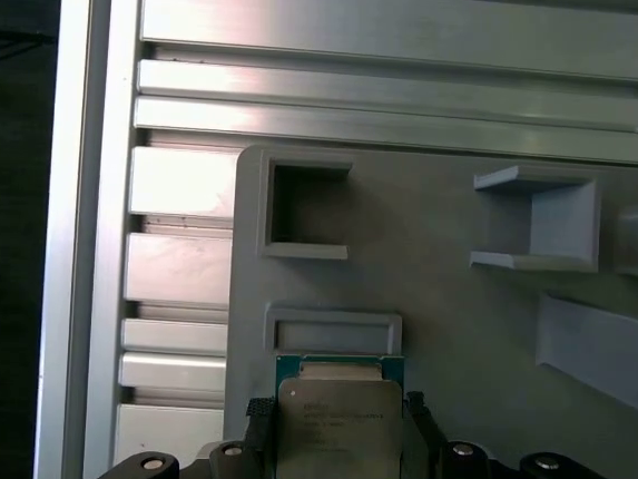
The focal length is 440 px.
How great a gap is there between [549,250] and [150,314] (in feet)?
0.595

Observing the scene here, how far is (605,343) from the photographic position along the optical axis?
165 mm

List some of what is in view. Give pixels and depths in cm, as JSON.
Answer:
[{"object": "cpu", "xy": [337, 430], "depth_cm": 14.8}]

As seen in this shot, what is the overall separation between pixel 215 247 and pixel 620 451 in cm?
21.2

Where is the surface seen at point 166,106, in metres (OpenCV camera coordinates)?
(-0.071, -0.062, 0.202)

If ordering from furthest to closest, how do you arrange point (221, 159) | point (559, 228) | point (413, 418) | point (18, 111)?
point (18, 111)
point (221, 159)
point (559, 228)
point (413, 418)

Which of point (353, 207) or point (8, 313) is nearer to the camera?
point (353, 207)

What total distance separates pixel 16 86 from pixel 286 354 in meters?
1.189

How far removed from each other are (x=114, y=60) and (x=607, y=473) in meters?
0.300

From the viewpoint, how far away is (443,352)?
0.668 feet

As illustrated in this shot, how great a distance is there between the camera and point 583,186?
0.169m

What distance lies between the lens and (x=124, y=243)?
0.666ft

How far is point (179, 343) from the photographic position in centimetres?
20.6

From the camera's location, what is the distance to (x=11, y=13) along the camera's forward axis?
102.5cm

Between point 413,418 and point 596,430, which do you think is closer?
point 413,418

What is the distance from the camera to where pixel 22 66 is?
1.017 m

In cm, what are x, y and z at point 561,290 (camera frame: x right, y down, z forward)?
(11.2, 2.3, 20.6)

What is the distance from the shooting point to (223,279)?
0.672 feet
